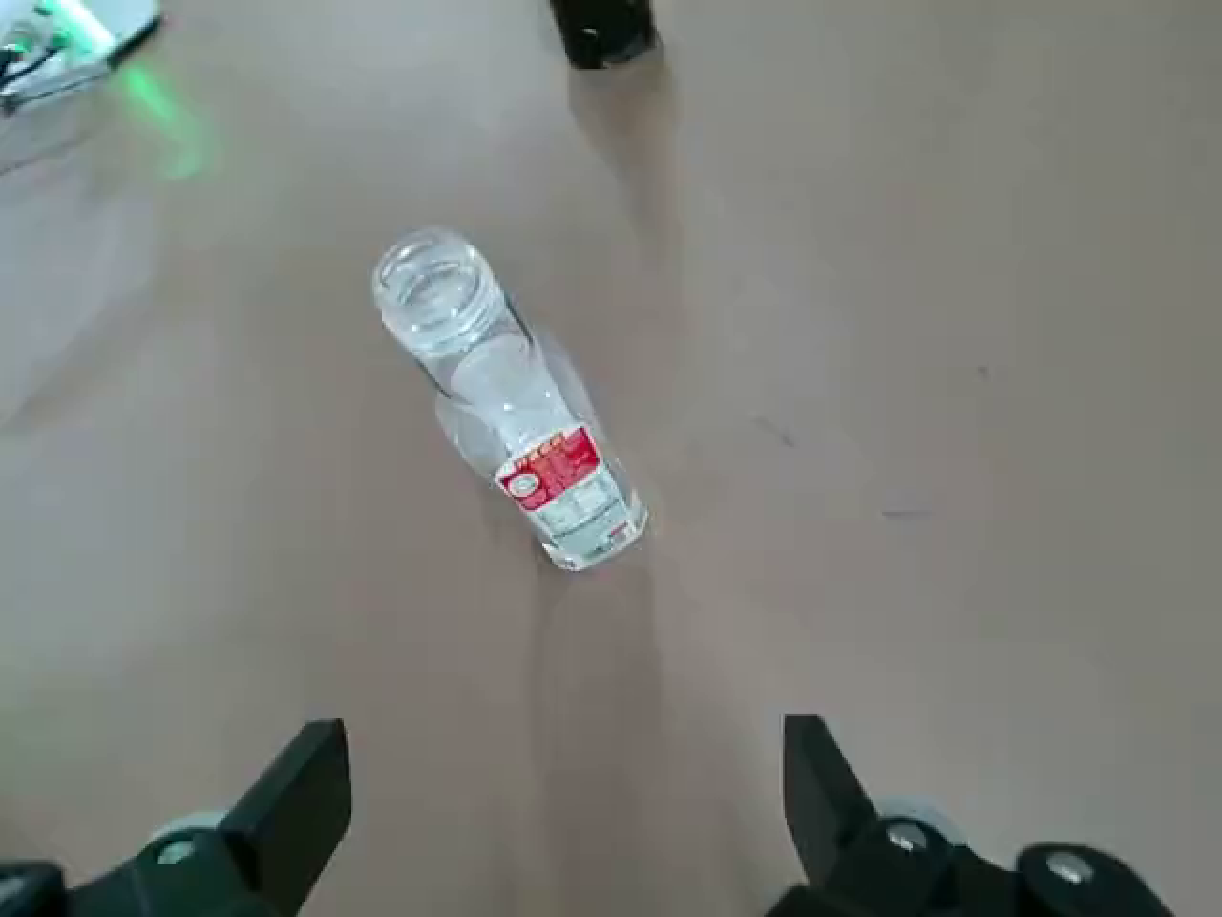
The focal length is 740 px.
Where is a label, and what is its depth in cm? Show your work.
Location: (558, 482)
Edge pixels: (533, 521), (610, 474)
Apparent size = sqrt((610 - 533)^2 + (521 - 474)^2) = 90 px
Actual size: about 4.0 cm
Distance = focal length * actual size / apparent size = 740 * 4.0 / 90 = 32.9 cm
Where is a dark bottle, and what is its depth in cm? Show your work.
Location: (604, 33)
Edge pixels: (562, 34), (655, 34)
Apparent size = 655 - 562 = 93 px
Actual size: about 8.3 cm
Distance = focal length * actual size / apparent size = 740 * 8.3 / 93 = 66.0 cm
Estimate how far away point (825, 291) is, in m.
0.46
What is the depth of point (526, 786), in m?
0.35
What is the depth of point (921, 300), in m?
0.44
